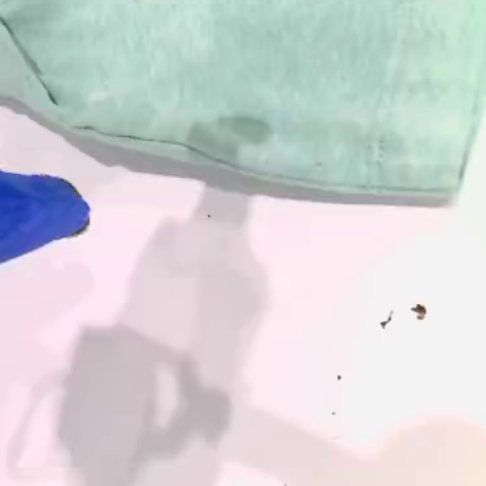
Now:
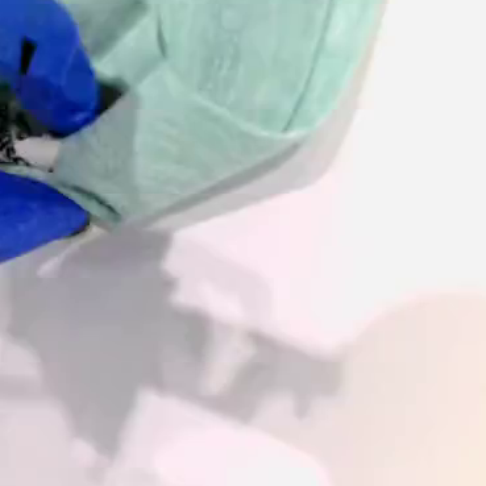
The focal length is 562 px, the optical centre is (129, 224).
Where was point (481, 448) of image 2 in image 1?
out of view
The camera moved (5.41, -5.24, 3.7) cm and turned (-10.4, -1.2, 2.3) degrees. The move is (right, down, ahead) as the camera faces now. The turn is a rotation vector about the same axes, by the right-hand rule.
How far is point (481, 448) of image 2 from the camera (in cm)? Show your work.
In image 1: out of view, so can't triangulate
Depth: about 7.9 cm
